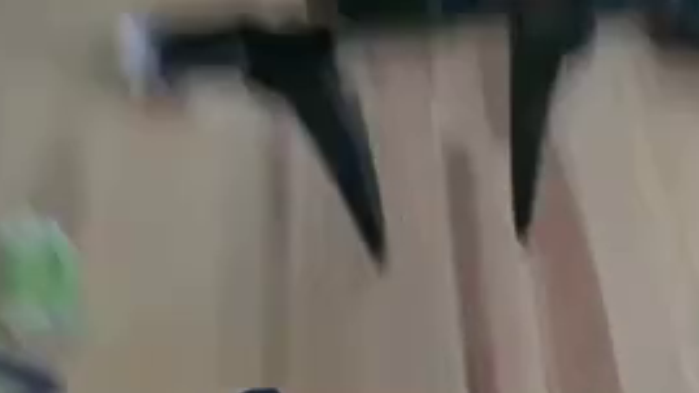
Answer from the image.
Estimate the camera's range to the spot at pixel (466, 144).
50.8 centimetres
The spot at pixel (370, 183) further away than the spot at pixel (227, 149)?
No
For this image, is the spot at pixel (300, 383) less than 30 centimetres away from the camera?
No
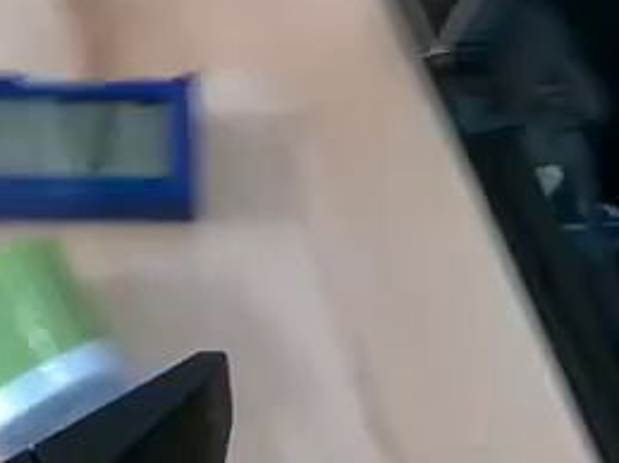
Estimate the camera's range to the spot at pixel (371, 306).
19.8 centimetres
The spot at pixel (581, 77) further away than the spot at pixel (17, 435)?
Yes
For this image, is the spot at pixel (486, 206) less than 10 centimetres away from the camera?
No
